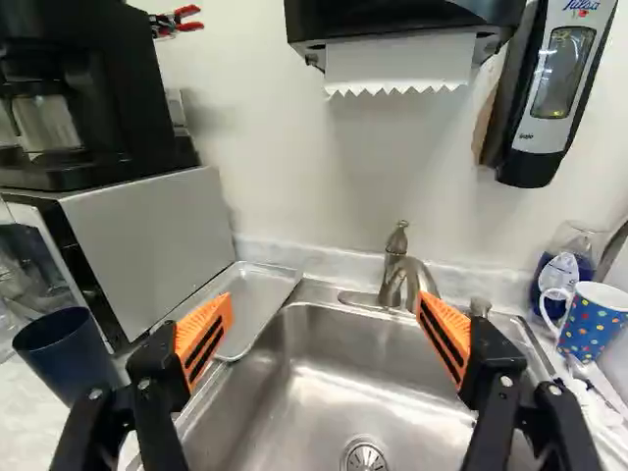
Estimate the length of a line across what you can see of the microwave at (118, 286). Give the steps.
True span: about 30.3 cm
Edges: (108, 187), (125, 346)
Span in the image = sqrt((125 - 108)^2 + (346 - 187)^2) = 160 px
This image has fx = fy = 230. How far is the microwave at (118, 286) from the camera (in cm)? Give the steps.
Distance = focal length * true span / span in the image = 230 * 30.3 / 160 = 43.6 cm
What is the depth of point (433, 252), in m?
0.61
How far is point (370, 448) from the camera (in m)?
0.51
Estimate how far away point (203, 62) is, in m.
0.58
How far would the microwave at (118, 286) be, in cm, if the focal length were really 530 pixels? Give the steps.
Distance = focal length * true span / span in the image = 530 * 30.3 / 160 = 100.4 cm
